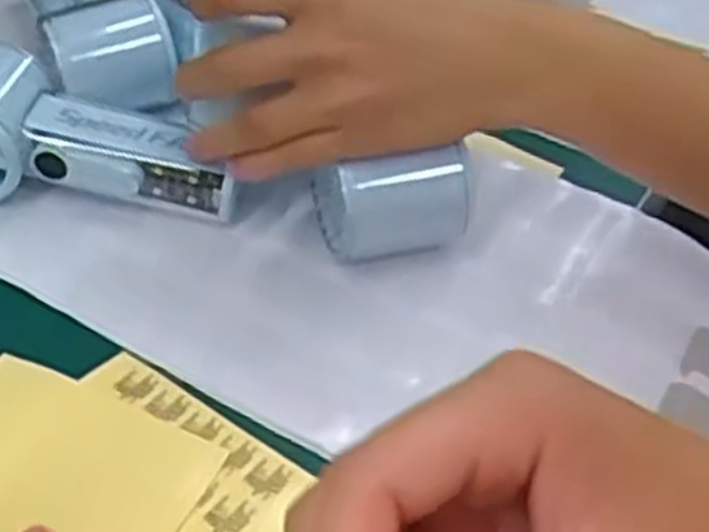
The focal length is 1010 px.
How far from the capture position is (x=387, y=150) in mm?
411

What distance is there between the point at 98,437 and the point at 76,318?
6.5 cm

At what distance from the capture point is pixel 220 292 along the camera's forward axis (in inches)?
17.01

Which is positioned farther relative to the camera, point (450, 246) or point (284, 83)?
point (450, 246)

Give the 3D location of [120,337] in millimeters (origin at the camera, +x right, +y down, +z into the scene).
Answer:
(-97, 30, 413)

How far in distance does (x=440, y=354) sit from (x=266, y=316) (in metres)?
0.07

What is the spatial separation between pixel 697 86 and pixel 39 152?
0.28m

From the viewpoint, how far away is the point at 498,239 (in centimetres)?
45.7

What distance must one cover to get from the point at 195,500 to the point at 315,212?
155mm

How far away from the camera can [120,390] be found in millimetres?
391

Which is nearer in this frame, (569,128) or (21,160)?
(569,128)

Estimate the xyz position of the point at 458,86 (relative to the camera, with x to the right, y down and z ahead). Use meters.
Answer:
(0.040, -0.069, 0.393)

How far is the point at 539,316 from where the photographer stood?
1.431ft

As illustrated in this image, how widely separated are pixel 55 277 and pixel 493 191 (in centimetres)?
20.4

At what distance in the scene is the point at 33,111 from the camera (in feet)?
1.49

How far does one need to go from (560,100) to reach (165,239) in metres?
0.18

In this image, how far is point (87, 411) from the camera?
15.06 inches

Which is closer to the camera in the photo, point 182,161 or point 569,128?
point 569,128

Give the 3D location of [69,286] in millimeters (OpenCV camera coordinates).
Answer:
(-122, 9, 427)

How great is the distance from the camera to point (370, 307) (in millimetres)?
428

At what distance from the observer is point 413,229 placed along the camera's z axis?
0.43 m
